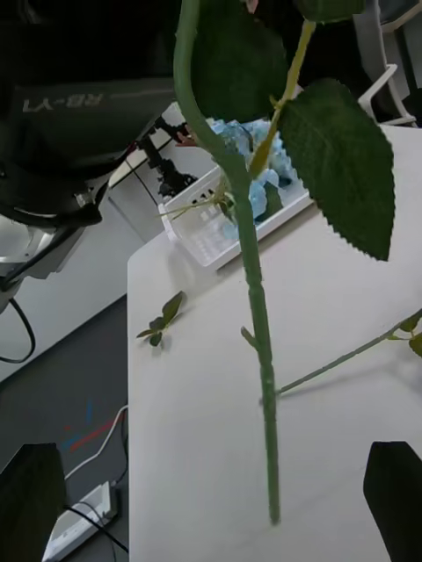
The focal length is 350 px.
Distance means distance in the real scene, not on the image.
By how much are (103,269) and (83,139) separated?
2.564 metres

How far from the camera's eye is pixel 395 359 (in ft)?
1.209

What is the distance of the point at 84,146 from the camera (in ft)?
0.521

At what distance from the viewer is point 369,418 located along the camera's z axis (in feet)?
1.115

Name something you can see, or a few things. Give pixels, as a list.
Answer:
- stem [254, 306]

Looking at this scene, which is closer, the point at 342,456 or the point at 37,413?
the point at 342,456

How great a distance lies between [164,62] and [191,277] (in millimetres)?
640

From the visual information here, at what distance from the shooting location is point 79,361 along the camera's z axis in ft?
7.990

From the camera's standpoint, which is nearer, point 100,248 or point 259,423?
point 259,423

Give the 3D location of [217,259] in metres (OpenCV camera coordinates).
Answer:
(0.021, -0.044, 0.672)

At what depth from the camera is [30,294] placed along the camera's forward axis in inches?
100.59

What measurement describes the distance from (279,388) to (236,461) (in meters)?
0.098

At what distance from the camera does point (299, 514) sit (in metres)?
0.314

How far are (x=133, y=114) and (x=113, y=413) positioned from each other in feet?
6.201

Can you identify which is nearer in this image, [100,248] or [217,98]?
[217,98]

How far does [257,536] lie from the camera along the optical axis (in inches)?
12.62

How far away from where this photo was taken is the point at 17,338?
2714 millimetres

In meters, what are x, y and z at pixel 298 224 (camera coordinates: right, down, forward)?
(0.179, -0.113, 0.672)
